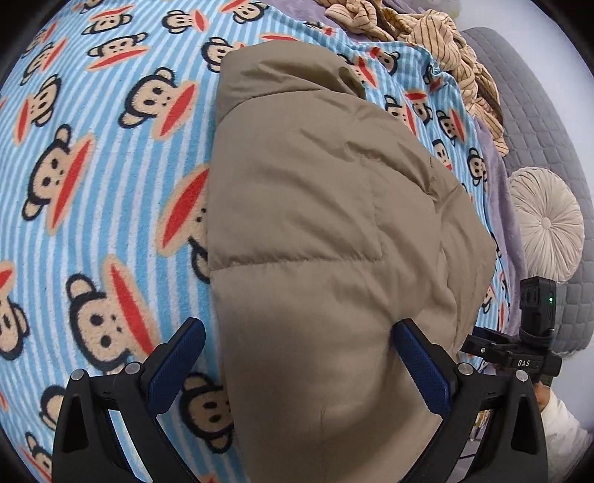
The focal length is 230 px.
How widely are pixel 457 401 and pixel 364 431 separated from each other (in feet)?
0.225

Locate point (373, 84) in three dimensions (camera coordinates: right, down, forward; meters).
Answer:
(0.121, -0.276, 0.285)

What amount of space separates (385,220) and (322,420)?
0.101m

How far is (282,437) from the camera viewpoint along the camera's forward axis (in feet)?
0.298

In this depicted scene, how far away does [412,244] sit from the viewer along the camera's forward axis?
106 mm

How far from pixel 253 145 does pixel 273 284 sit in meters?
0.070

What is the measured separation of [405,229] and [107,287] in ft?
0.618

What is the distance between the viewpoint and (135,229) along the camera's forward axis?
131mm

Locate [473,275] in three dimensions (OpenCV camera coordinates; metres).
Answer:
(0.143, 0.017, 0.147)

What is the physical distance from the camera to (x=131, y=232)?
0.129m

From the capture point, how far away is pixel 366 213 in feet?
0.332

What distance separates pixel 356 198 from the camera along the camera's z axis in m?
0.101

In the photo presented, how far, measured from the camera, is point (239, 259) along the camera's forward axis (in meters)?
0.104

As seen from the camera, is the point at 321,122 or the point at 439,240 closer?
the point at 321,122

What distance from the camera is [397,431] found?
0.318 feet

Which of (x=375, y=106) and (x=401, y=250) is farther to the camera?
(x=375, y=106)

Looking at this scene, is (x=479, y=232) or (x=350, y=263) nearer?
(x=350, y=263)

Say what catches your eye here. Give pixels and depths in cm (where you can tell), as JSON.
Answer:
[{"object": "monkey-print blanket", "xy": [93, 178]}, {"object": "tan puffer jacket", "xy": [327, 230], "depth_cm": 9.7}, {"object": "striped beige garment", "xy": [438, 45]}, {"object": "round pleated cushion", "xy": [546, 223]}]
